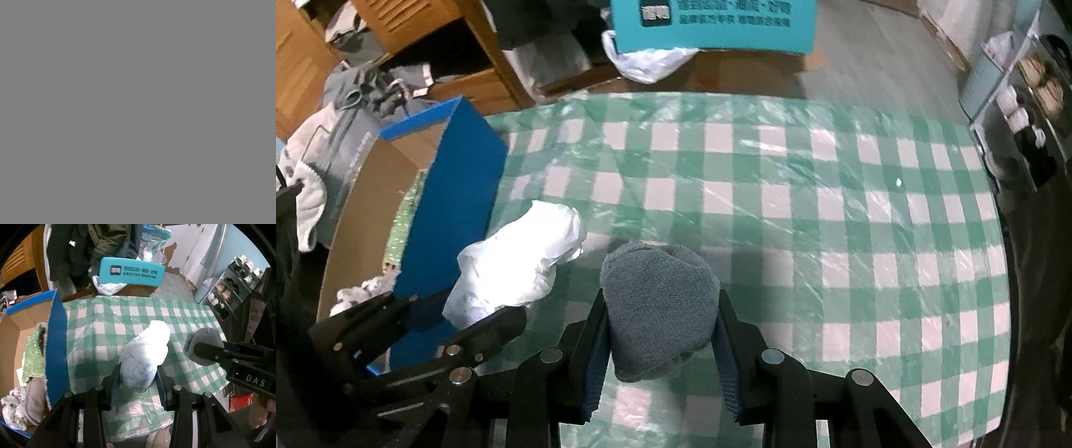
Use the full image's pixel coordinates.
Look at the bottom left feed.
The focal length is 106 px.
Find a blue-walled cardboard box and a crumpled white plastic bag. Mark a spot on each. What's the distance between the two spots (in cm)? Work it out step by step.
Blue-walled cardboard box: pixel (55, 348), depth ≈ 15.1 cm
Crumpled white plastic bag: pixel (146, 351), depth ≈ 10.6 cm
Difference across the image ≈ 16.0 cm
Depth difference = 15.1 - 10.6 = 4.5 cm
Total distance = √(difference across the image² + depth difference²) = √(16.0² + 4.5²) = 16.6 cm
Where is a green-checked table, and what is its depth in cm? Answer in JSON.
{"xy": [107, 331], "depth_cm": 26.4}
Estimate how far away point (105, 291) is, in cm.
45.1
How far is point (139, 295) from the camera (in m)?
0.596
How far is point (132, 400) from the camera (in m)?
0.205
